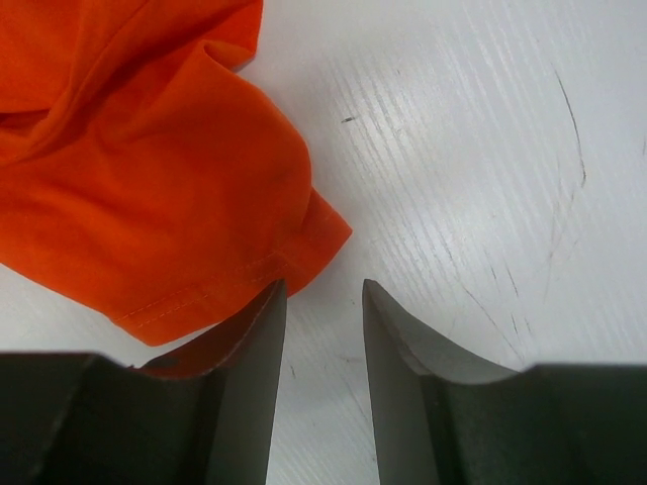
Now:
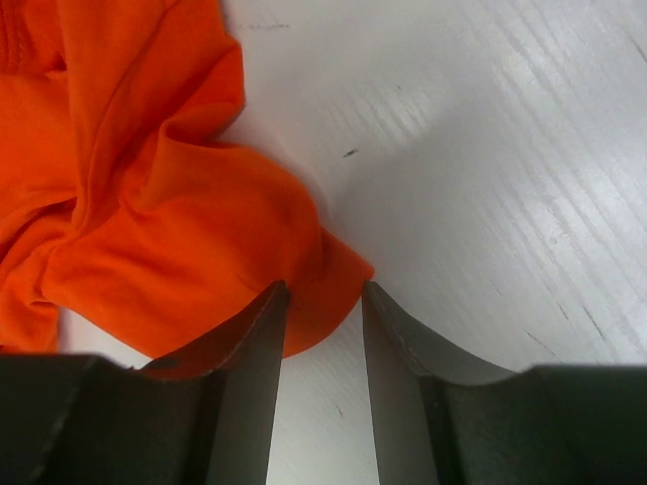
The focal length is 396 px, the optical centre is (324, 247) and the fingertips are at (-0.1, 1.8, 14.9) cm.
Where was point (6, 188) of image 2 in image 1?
out of view
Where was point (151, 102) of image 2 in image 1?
[174, 24]
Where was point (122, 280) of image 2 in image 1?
[70, 218]
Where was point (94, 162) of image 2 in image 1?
[97, 66]
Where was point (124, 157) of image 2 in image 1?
[118, 77]
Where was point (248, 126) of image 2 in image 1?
[256, 76]
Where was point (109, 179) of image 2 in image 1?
[94, 96]
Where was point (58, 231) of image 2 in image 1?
[5, 146]
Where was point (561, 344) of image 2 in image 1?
[490, 301]
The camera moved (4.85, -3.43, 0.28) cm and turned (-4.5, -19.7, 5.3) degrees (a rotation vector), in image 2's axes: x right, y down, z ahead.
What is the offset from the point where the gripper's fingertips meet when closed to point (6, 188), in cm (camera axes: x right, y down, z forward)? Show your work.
Same point in image 1: out of view, so can't triangulate
Estimated depth ≈ 18.8 cm
Right of the camera ≈ -15.3 cm
Down from the camera ≈ -2.9 cm
From the fingertips = (right, down, depth) - fingertips = (-15.3, -2.9, 18.8) - (-0.1, 1.8, 14.9) = (-15.2, -4.7, 3.9) cm
Between the fingers? no
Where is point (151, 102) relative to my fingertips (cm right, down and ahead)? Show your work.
Same point in image 1: (174, 24)
Lens distortion: small
Corrected for the turn = (174, 24) rotated by (4.5, 19.7, -5.3) degrees = (293, 8)
Disparity in x = 293 - 151 = 142 px
Pixels from centre = 293 - 324 = -31 px
Depth = (focal length · move right - pixels from centre · move ahead) / disparity = (396 · 4.85 - (-31) · 0.28) / 142 = (1920.6 - (-8.68)) / 142 = 1929.28 / 142 = 13.6 cm
Right of the camera = (x - centre x) · depth / focal length = (151 - 324) · 13.6 / 396 = -5.9 cm
Down from the camera = (y - centre y) · depth / focal length = (102 - 247) · 13.6 / 396 = -5.0 cm
From the fingertips = (right, down, depth) - fingertips = (-5.9, -5.0, 13.6) - (-0.1, 1.8, 14.9) = (-5.8, -6.8, -1.3) cm
Between the fingers? no
